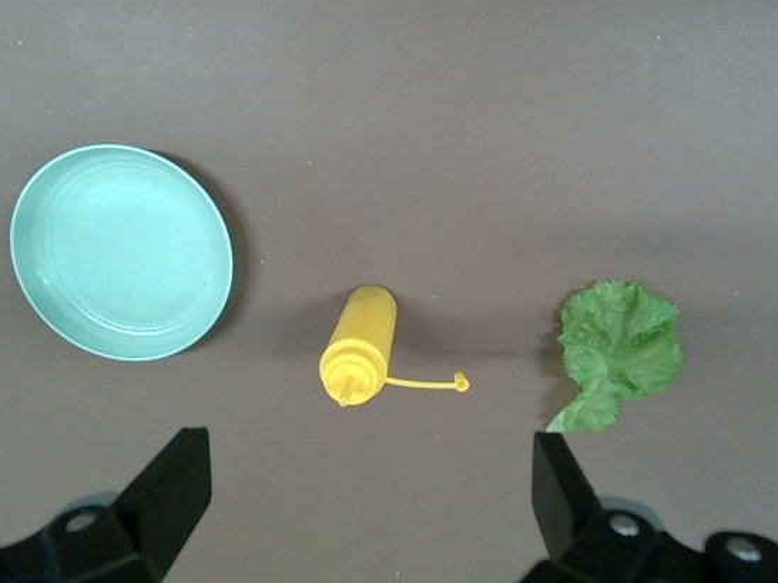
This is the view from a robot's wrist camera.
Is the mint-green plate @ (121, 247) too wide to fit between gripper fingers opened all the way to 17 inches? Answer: no
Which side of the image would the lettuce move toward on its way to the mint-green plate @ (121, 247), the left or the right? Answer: left
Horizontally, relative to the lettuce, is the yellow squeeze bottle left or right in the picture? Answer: left
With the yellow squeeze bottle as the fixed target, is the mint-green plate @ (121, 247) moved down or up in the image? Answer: down
